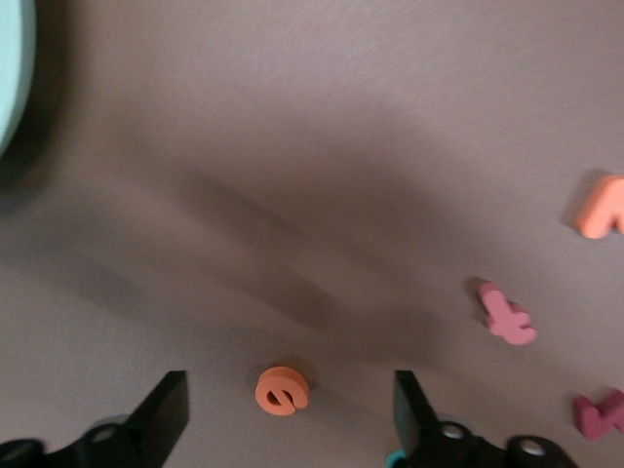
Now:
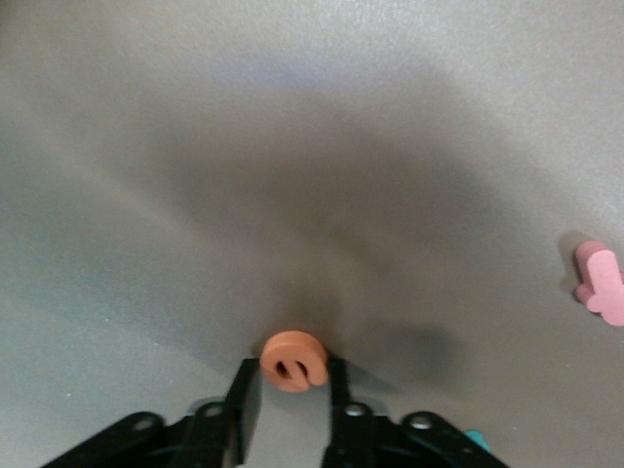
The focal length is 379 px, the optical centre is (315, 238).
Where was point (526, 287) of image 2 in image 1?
[449, 319]
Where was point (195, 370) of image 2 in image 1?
[204, 403]
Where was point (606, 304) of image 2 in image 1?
[505, 329]
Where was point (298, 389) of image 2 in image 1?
[286, 412]
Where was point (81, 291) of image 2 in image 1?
[113, 345]
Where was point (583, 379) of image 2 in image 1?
[506, 387]
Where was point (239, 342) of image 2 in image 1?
[237, 377]
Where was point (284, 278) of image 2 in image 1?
[267, 325]
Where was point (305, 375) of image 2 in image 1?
[291, 401]
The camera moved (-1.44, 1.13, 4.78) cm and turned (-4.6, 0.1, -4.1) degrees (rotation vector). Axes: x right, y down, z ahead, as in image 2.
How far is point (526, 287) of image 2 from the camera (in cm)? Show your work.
Same point in image 1: (449, 319)
Lens distortion: small
Without the rotation = (449, 319) rotated by (4.6, -0.1, 4.1) degrees = (441, 297)
Shift in x = 441 - 526 = -85 px
Pixels from centre = 441 - 315 = 126 px
Depth = (focal length * move right - pixels from centre * move ahead) / shift = (379 * (-1.44) - 126 * 4.78) / (-85) = (-545.76 - 602.28) / (-85) = -1148.04 / (-85) = 13.5 cm
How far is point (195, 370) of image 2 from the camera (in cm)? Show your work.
Same point in image 1: (204, 403)
Lens distortion: small
Without the rotation = (204, 403) rotated by (4.6, -0.1, 4.1) degrees = (197, 360)
Shift in y = 360 - 370 = -10 px
Pixels from centre = 360 - 238 = 122 px
Depth = (focal length * move down - pixels from centre * move ahead) / shift = (379 * 1.13 - 122 * 4.78) / (-10) = (428.27 - 583.16) / (-10) = -154.89 / (-10) = 15.5 cm
